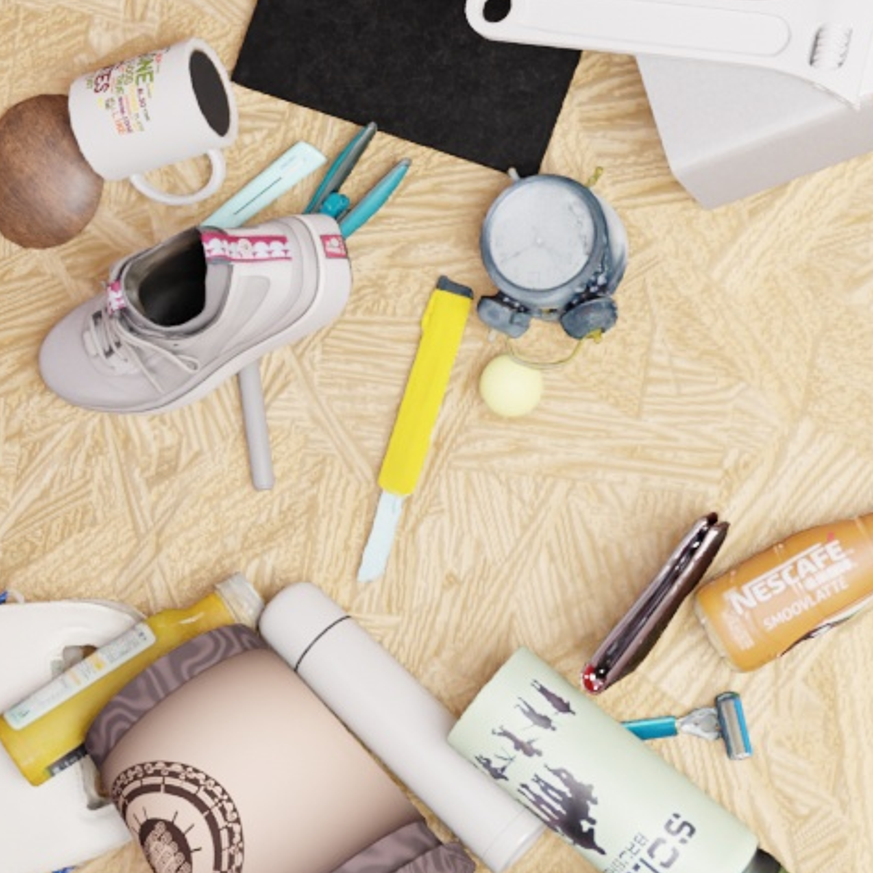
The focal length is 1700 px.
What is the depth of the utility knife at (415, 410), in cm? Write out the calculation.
Edges: (455, 282), (366, 582)
Actual span across the line of sight ≈ 20.3 cm
Span in the image = √((455 − 366)² + (582 − 282)²) = 313 px
Distance = focal length × actual span / span in the image = 1700 × 20.3 / 313 = 110.3 cm
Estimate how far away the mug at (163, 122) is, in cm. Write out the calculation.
Edges: (69, 122), (239, 122)
Actual span across the line of sight ≈ 11.6 cm
Span in the image = 239 − 69 = 170 px
Distance = focal length × actual span / span in the image = 1700 × 11.6 / 170 = 116.0 cm
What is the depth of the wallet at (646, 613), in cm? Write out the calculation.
Edges: (726, 521), (589, 693)
Actual span across the line of sight ≈ 12.9 cm
Span in the image = √((726 − 589)² + (693 − 521)²) = 220 px
Distance = focal length × actual span / span in the image = 1700 × 12.9 / 220 = 99.7 cm
